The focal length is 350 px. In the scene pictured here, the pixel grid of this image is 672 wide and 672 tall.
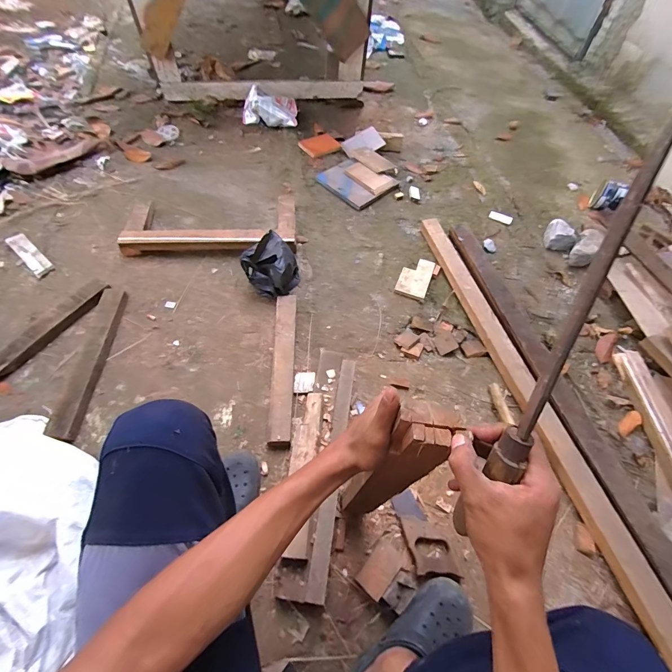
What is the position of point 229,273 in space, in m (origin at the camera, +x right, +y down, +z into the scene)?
(-0.358, -0.210, 1.172)

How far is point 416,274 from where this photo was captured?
1187 millimetres

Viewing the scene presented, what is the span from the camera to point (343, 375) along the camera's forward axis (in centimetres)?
93.6

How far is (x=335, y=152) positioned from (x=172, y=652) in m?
1.701

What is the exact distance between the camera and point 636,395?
3.120ft

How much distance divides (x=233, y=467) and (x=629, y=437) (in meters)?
1.024

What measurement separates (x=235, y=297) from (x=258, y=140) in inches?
36.23

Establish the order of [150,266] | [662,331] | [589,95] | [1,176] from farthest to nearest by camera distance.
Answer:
[589,95] → [1,176] → [150,266] → [662,331]

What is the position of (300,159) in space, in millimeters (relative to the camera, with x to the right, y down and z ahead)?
(-155, -773, 1526)

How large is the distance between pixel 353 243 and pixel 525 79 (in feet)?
5.422

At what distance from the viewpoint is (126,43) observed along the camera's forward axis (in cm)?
202.6

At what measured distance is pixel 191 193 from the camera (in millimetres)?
1413

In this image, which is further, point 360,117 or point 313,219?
point 360,117

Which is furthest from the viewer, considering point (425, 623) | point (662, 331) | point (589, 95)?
point (589, 95)

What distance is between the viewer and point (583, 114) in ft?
5.693

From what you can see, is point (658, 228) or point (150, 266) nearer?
point (150, 266)

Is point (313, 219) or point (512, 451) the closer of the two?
point (512, 451)

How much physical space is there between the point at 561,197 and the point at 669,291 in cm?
57.9

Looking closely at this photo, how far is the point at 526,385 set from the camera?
964 millimetres

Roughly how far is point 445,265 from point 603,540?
0.849 metres

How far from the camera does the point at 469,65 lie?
2.078 metres

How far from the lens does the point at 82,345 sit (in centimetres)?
100.7

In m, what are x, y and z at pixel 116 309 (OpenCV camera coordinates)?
(-0.654, -0.080, 1.039)
